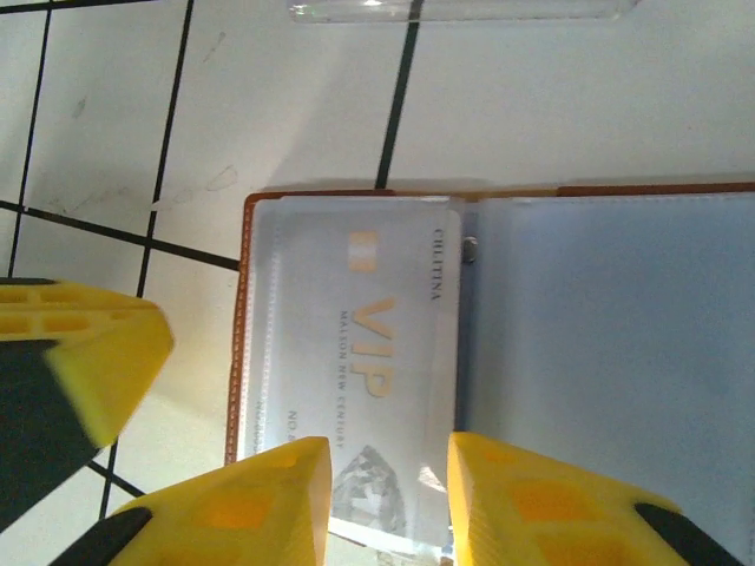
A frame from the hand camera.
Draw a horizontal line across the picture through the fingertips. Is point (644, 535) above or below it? below
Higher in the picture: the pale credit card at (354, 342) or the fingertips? the pale credit card at (354, 342)
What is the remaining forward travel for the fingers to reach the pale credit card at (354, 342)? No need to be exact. 4 cm
